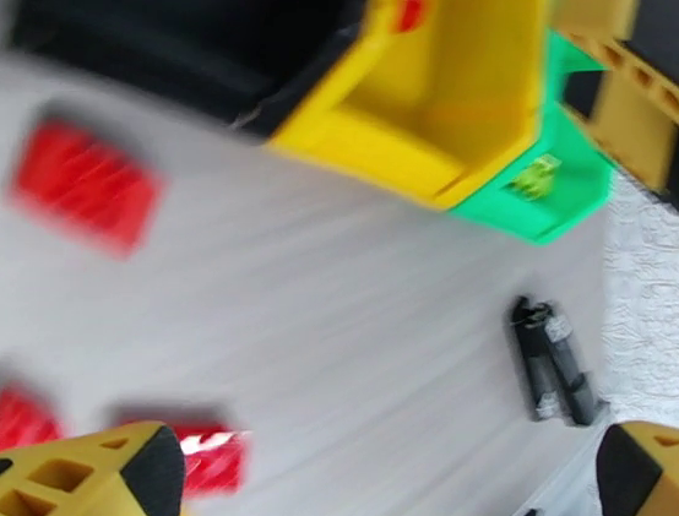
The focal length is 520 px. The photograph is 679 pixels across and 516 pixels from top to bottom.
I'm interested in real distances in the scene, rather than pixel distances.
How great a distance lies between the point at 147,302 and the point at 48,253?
0.166 ft

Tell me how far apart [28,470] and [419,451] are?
32.4cm

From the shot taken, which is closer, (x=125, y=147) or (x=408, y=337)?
(x=125, y=147)

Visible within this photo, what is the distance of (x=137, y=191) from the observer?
0.616 ft

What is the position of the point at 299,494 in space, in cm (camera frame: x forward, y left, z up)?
(28.6, 2.6, -14.3)

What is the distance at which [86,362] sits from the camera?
0.198 metres

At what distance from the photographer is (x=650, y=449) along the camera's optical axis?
0.073 metres

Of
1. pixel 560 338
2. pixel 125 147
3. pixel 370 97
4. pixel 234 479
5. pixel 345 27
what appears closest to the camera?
pixel 345 27

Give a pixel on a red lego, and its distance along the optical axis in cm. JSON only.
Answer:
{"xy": [86, 186], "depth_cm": 17.3}

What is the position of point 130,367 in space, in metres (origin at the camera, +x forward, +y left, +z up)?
(0.212, 0.093, -0.050)

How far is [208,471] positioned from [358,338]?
4.69 inches

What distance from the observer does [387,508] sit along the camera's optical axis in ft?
1.118

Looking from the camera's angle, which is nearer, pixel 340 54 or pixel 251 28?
pixel 340 54

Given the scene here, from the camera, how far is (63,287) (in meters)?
0.188

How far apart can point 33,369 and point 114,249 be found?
0.064 m

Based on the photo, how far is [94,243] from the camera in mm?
196

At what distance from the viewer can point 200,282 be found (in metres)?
0.230

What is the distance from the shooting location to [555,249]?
0.446m
